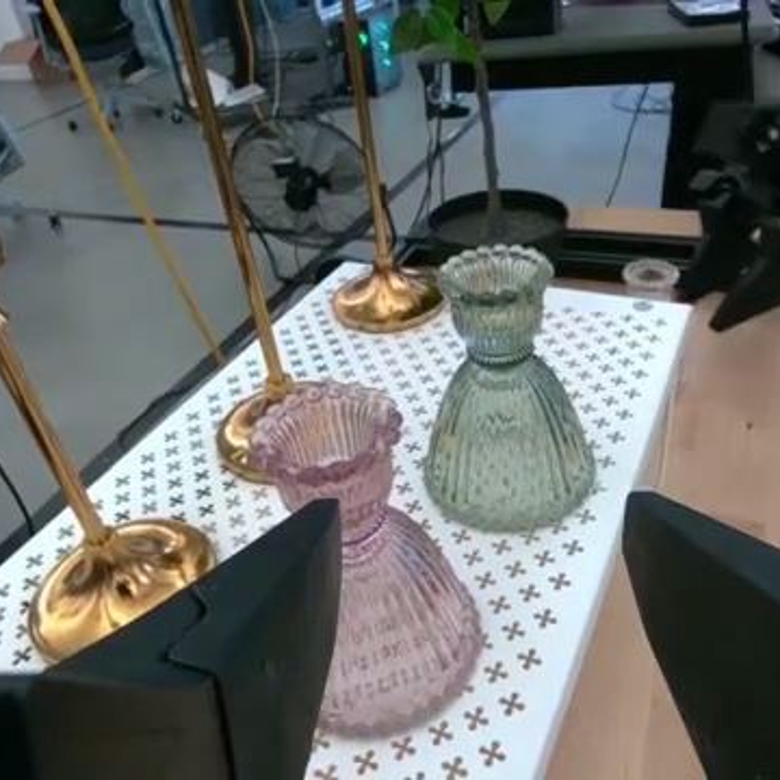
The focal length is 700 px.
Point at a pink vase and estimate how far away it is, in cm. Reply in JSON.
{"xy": [410, 638], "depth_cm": 19.7}
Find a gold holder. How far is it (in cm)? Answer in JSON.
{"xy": [386, 302], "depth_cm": 38.9}
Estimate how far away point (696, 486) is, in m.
0.45
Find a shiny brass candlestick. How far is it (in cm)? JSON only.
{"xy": [139, 560], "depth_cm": 24.6}
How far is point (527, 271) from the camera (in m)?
0.24
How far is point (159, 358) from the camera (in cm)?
232.6
